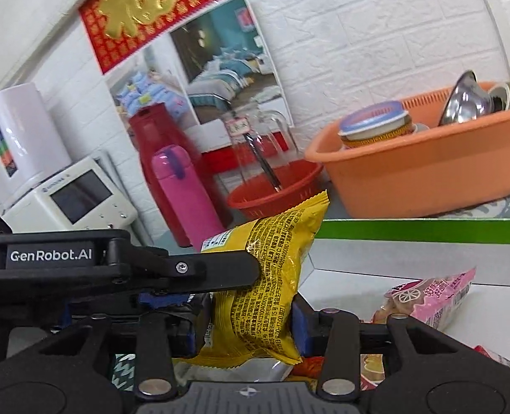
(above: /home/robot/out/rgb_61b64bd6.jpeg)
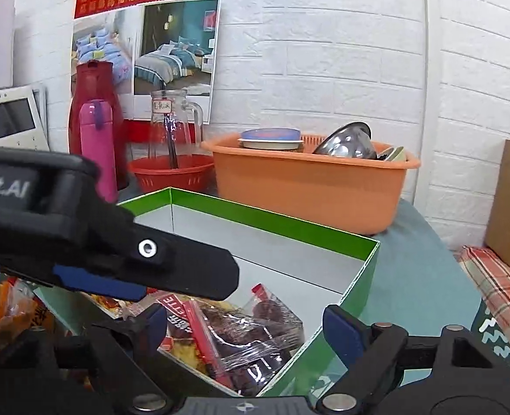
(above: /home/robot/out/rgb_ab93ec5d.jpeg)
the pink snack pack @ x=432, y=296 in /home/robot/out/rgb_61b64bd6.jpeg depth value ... 17.7 cm
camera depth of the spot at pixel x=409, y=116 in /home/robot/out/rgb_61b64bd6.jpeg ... 37.5 cm
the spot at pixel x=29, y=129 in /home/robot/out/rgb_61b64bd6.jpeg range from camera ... 62.1 cm
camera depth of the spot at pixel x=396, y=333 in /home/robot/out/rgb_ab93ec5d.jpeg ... 8.4 cm
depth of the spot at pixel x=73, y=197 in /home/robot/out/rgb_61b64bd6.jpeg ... 66.4 cm
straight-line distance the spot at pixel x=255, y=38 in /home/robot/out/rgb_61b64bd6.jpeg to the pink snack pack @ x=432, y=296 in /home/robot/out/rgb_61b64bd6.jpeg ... 50.8 cm
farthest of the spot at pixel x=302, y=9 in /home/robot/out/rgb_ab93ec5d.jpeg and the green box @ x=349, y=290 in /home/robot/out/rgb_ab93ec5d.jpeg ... the spot at pixel x=302, y=9 in /home/robot/out/rgb_ab93ec5d.jpeg
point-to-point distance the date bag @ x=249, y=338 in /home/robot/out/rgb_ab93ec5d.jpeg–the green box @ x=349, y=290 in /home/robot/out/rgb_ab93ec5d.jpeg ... 7.8 cm
